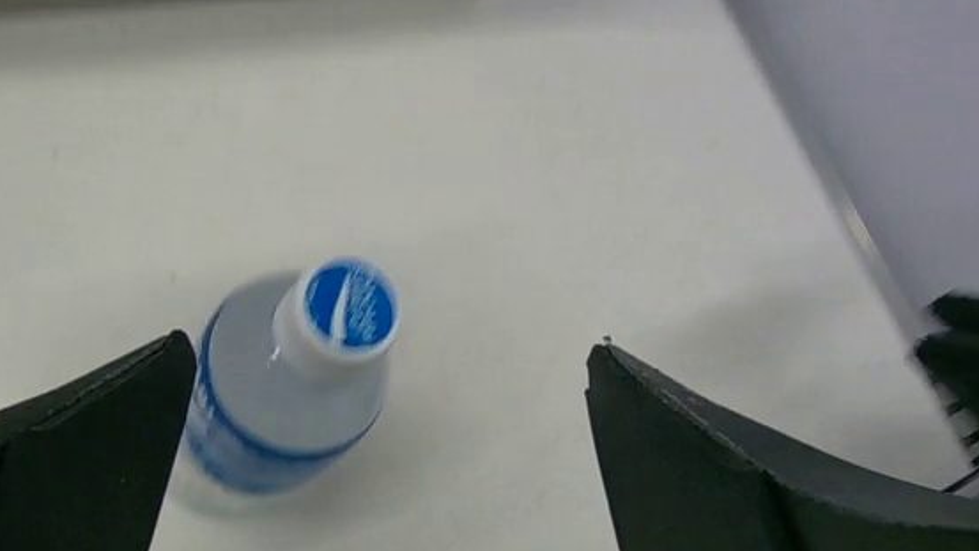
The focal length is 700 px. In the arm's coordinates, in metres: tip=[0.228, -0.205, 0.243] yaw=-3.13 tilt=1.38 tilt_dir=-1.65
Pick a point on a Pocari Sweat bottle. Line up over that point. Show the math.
Pocari Sweat bottle: at (289, 392)
Going straight down, the gripper lands at: (310, 419)
Error right in the image: about -0.007 m
Error up in the image: about 0.007 m
Image right, in the arm's axes = (cos(yaw), sin(yaw)) = (cos(-3.13), sin(-3.13)) = (-1.000, -0.012)
Image up, in the arm's axes = (-sin(yaw), cos(yaw)) = (0.012, -1.000)
Move = error right * image right + error up * image up = -0.007 * (-1.000, -0.012) + 0.007 * (0.012, -1.000) = (0.007, -0.007) m
New position = tip + move = (0.228, -0.205) + (0.007, -0.007) = (0.235, -0.212) m
Distance to move = sqrt(0.007^2 + (-0.007)^2) = 0.010 m
Lined up to begin with (within 0.02 m)? 0.010 < 0.02, so yes
